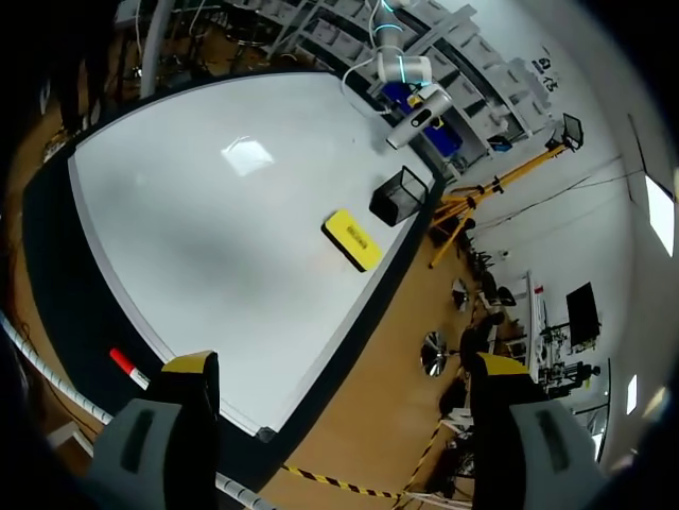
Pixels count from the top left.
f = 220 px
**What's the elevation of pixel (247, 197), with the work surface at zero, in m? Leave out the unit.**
0.000

